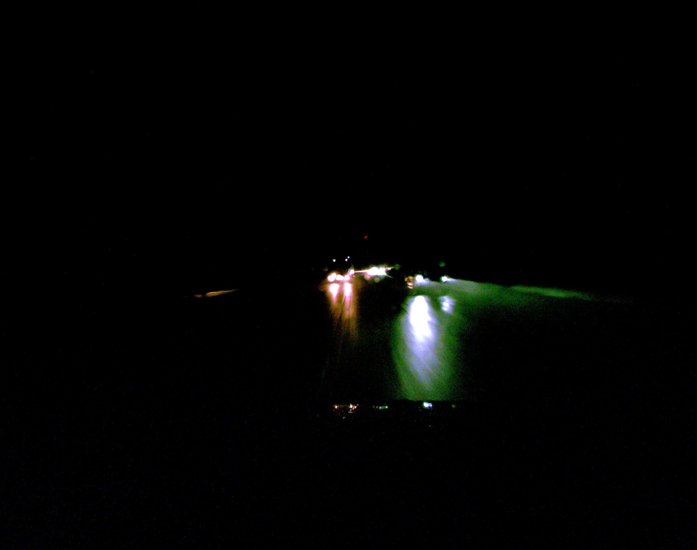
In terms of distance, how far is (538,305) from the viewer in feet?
35.8

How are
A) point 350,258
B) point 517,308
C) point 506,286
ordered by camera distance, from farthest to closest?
point 350,258 > point 506,286 > point 517,308

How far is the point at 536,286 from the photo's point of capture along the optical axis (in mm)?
11258

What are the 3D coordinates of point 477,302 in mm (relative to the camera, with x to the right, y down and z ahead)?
(6399, 1346, 12396)

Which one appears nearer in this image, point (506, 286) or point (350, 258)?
point (506, 286)

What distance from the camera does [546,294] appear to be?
10.6 metres

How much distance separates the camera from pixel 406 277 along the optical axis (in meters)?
20.3

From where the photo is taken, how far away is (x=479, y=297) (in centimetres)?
1449

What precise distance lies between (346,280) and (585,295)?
3013 centimetres

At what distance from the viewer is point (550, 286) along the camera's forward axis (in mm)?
10572

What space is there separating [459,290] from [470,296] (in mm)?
4223

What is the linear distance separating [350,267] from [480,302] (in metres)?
26.4

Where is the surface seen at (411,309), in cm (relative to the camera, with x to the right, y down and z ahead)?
(271, 148, 1084)

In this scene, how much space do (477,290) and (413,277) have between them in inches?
193

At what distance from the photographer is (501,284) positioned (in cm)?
1393

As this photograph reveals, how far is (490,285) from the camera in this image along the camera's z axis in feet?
49.5

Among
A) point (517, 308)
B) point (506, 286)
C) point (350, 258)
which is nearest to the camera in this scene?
point (517, 308)

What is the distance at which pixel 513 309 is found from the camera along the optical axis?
9866 millimetres

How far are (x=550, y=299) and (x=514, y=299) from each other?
2182mm

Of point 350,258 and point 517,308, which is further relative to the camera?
point 350,258

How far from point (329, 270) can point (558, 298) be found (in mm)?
44183

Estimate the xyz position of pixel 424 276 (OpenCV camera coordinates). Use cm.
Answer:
(613, 12, 2006)
